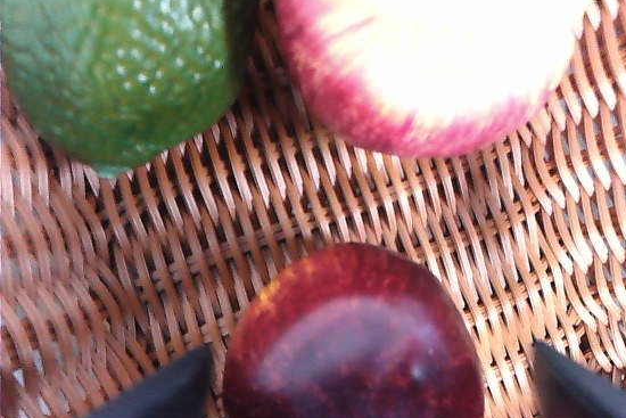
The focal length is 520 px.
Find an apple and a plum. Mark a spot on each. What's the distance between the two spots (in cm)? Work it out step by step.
Apple: at (433, 51), depth ≈ 9.9 cm
Plum: at (355, 379), depth ≈ 9.9 cm
Gap across the image ≈ 6.5 cm
Depth gap = 9.9 - 9.9 = 0.0 cm
Distance = √(gap across the image² + depth gap²) = √(6.5² + 0.0²) = 6.5 cm
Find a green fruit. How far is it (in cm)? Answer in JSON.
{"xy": [115, 55], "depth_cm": 10.5}
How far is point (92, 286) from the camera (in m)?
0.142
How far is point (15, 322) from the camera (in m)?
0.116
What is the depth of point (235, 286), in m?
0.155
